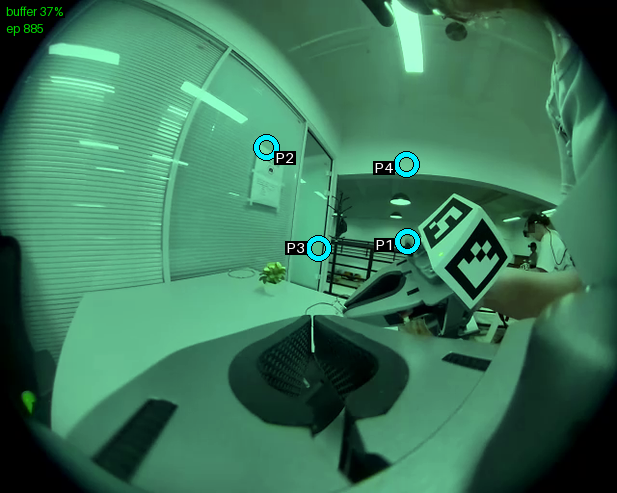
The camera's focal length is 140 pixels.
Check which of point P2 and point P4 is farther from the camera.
point P4
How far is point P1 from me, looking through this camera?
approx. 0.15 metres
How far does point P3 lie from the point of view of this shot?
approx. 2.24 metres
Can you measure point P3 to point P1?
approx. 2.09 metres
